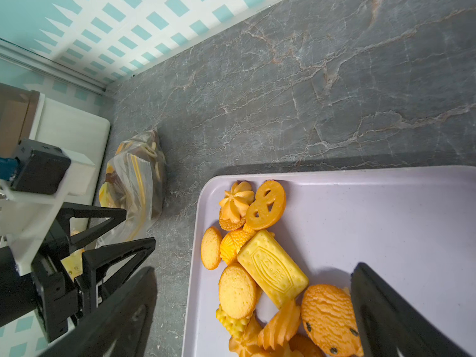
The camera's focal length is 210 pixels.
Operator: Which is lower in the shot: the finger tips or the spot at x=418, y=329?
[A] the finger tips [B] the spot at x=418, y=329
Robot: [B]
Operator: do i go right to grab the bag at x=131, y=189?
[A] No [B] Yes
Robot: [A]
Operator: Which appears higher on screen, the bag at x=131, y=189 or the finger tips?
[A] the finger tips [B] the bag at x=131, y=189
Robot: [B]
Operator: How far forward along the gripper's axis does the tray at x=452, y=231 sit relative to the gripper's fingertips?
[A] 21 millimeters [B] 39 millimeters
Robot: [B]
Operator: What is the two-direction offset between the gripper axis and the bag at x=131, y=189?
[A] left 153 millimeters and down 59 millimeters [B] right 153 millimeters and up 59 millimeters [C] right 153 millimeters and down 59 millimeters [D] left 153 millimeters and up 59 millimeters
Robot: [A]
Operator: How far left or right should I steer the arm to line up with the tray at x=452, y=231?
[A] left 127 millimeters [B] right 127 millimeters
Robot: [B]
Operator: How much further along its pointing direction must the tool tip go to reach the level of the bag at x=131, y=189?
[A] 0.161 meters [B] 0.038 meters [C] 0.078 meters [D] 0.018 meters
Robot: [A]
